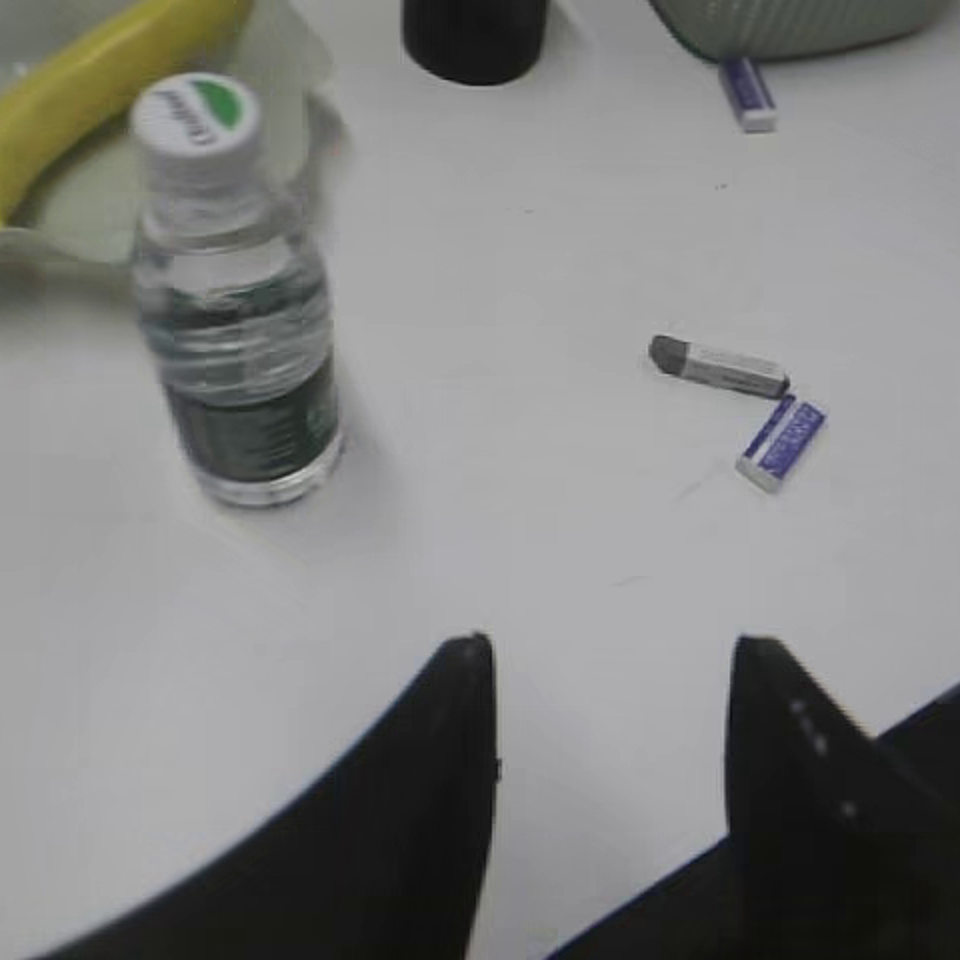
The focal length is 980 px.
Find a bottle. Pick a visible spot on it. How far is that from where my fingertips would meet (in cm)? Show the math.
Where the fingertips would meet: pixel (613, 733), depth: about 12.0 cm
Bottle: pixel (227, 269), depth: about 27.3 cm
Ahead = object depth - fingertip depth = 27.3 - 12.0 = 15.3 cm
Right of the fingertips: about -10.3 cm
Down from the fingertips: about -8.3 cm
Distance = sqrt(ahead^2 + right^2 + down^2) = sqrt(15.3^2 + (-10.3)^2 + (-8.3)^2) = 20.2 cm
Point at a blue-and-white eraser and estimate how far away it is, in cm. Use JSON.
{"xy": [797, 421], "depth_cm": 43.1}
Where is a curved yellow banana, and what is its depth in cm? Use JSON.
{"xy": [91, 81], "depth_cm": 42.2}
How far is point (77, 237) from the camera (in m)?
0.42
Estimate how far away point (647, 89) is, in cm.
54.0
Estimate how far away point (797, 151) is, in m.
0.53
